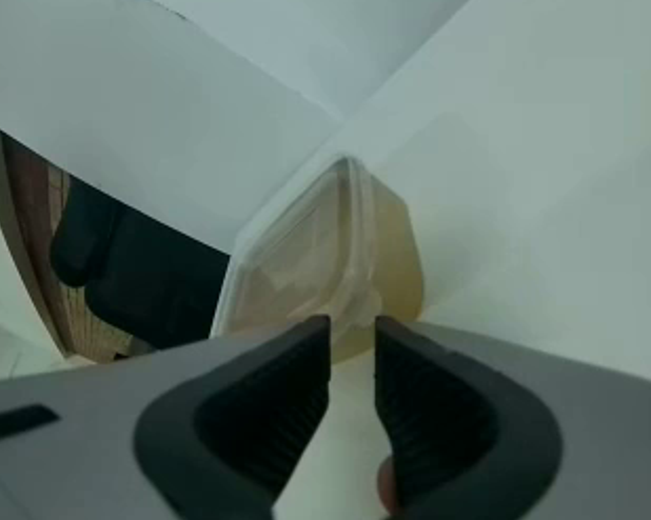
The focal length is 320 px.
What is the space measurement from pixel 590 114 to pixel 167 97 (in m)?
0.415

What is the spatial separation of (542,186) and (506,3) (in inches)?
6.83

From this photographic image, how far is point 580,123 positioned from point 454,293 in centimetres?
10.3

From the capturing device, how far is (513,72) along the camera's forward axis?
0.501 feet

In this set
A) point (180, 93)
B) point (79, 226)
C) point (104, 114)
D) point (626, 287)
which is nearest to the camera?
point (626, 287)

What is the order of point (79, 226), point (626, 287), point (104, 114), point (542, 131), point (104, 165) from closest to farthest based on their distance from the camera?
point (626, 287), point (542, 131), point (104, 114), point (104, 165), point (79, 226)

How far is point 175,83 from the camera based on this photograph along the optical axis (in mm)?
316

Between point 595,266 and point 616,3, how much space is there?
0.148 metres

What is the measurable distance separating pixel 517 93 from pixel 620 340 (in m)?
0.140

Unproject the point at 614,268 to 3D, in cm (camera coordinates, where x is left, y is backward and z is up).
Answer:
(-10.3, -9.2, -1.0)

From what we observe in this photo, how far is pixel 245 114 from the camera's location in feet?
1.144

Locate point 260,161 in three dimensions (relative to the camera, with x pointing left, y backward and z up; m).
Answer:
(0.091, -0.415, 0.131)

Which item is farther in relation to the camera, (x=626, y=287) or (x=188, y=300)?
(x=188, y=300)

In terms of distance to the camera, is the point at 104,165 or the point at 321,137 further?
the point at 104,165

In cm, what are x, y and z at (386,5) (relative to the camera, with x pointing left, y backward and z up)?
(-6.1, -25.1, 25.7)

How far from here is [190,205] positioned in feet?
1.710

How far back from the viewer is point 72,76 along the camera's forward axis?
1.028 feet

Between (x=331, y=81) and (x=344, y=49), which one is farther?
(x=331, y=81)

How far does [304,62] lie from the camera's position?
31.4 cm

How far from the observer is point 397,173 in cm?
22.6

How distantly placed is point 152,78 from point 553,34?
40.2 centimetres

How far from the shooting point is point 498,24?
173 millimetres

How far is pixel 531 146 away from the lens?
13.3 cm
